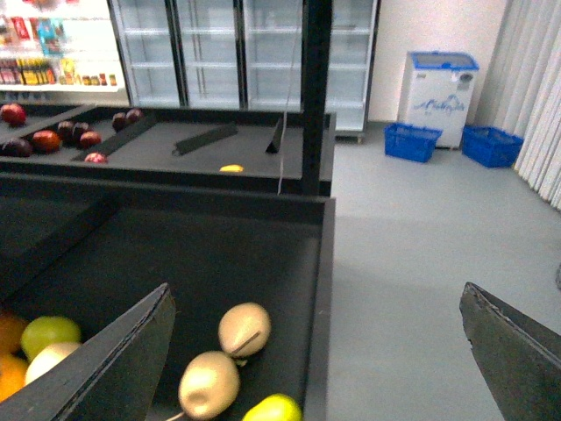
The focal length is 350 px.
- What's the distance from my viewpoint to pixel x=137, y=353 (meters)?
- Depth: 0.079 m.
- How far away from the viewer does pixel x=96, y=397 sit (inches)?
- It's 2.6 in away.
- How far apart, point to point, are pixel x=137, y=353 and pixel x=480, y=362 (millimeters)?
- It's about 86 mm.
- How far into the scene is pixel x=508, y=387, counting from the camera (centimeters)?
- About 8.1 cm from the camera.
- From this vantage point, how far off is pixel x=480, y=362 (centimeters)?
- Depth: 9.0 cm.
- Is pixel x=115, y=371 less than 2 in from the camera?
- No.
